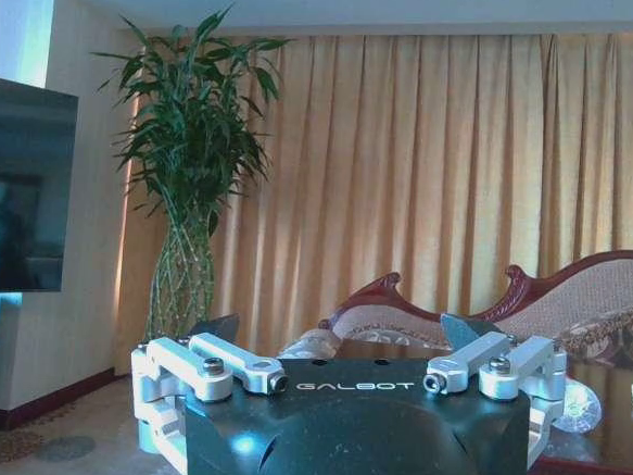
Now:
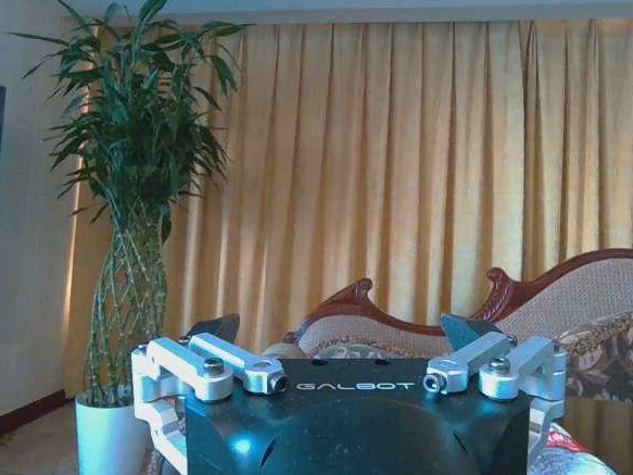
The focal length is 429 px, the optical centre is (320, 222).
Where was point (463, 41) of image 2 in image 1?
[487, 53]
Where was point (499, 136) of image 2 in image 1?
[520, 142]
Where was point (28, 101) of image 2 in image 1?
[90, 107]
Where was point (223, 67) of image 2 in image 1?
[266, 78]
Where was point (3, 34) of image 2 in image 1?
[73, 48]
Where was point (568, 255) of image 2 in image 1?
[582, 255]
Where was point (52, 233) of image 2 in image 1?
[107, 225]
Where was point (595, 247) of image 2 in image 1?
[608, 247]
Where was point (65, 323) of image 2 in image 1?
[115, 307]
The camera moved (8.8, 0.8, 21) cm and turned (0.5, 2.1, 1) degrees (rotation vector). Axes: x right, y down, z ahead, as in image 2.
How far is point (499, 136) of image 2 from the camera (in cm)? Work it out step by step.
Same point in image 1: (520, 142)
Lens distortion: small
With the camera's turn undone = (520, 142) rotated by (-0.5, -2.1, -1) degrees = (500, 144)
Disparity in y = 144 - 136 = 8 px, too small to triangulate
Estimated depth ≈ 236.5 cm
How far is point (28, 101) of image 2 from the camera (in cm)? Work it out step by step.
Same point in image 1: (90, 107)
Lens distortion: small
With the camera's turn undone = (90, 107) rotated by (-0.5, -2.1, -1) degrees = (68, 113)
Disparity in x = 68 - 28 = 40 px
Pixels from centre = 68 - 320 = -252 px
Depth = (focal length · move right - pixels from centre · move ahead) / disparity = (429 · 8.8 - (-252) · 21) / 40 = (3775.2 - (-5292)) / 40 = 9067.2 / 40 = 226.7 cm
